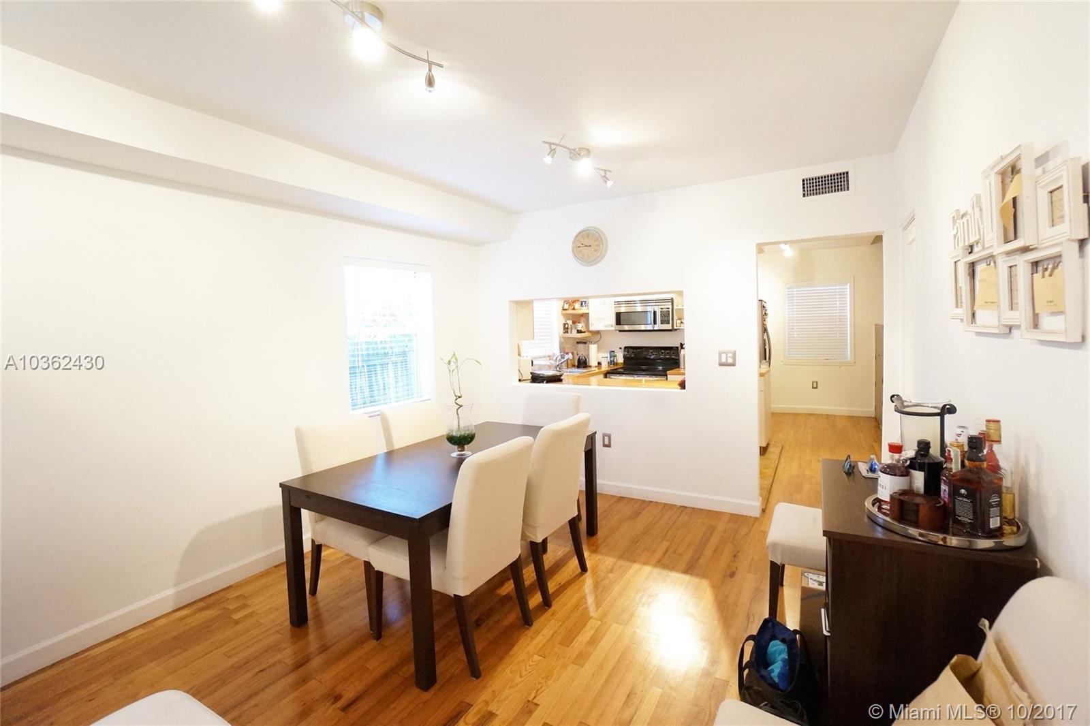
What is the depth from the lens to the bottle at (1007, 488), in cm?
122.6
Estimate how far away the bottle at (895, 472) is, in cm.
135.9
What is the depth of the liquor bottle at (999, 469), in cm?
122.6
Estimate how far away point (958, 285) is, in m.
1.542
